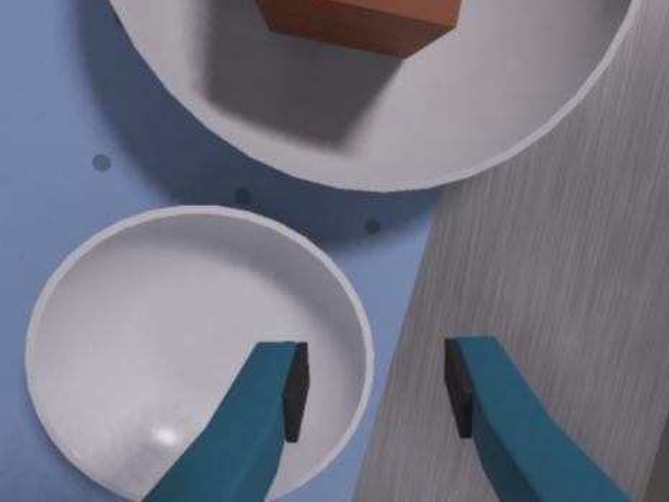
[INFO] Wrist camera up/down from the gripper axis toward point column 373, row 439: down
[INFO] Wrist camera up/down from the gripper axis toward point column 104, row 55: up
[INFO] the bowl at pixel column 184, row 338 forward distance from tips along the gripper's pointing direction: 4 inches
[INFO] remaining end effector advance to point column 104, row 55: 4 inches
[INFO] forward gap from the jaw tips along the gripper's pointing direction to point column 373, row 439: 4 inches
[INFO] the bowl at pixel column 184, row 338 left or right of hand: left
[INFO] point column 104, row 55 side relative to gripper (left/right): left
